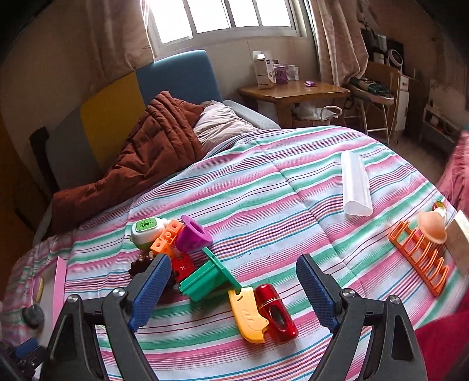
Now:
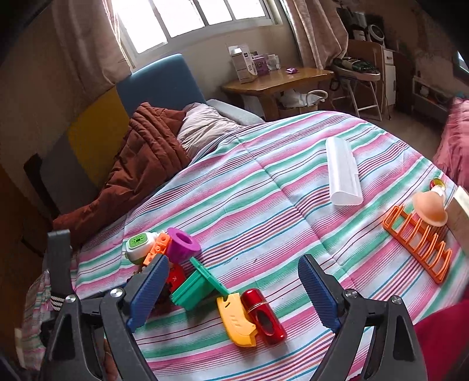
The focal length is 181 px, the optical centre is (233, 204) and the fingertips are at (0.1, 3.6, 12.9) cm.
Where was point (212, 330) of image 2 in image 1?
[220, 324]
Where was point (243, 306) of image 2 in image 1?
[256, 300]
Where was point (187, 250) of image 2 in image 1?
[200, 239]
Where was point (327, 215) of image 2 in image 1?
[339, 222]
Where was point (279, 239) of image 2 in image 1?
[293, 239]
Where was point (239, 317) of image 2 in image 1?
[252, 311]
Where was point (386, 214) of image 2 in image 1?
[392, 227]
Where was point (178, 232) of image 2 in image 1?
[191, 221]
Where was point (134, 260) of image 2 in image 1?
[139, 244]
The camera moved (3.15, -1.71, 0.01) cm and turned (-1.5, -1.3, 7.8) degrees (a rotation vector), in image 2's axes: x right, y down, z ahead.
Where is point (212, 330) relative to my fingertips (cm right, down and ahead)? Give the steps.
Match in image 1: (220, 324)
Lens distortion: too large to triangulate
Estimated depth ≈ 18.0 cm
Right of the camera ≈ -2.5 cm
Down from the camera ≈ 15.4 cm
From the fingertips = (right, down, depth) − fingertips = (-2.5, 15.4, 18.0) − (0.1, 3.6, 12.9) = (-2.6, 11.8, 5.1) cm
Between the fingers? no
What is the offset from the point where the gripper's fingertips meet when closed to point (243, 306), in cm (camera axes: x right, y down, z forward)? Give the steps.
Match in image 1: (256, 300)
Lens distortion: too large to triangulate
Estimated depth ≈ 17.6 cm
Right of the camera ≈ 1.1 cm
Down from the camera ≈ 11.2 cm
From the fingertips = (right, down, depth) − fingertips = (1.1, 11.2, 17.6) − (0.1, 3.6, 12.9) = (1.0, 7.6, 4.7) cm
Between the fingers? no
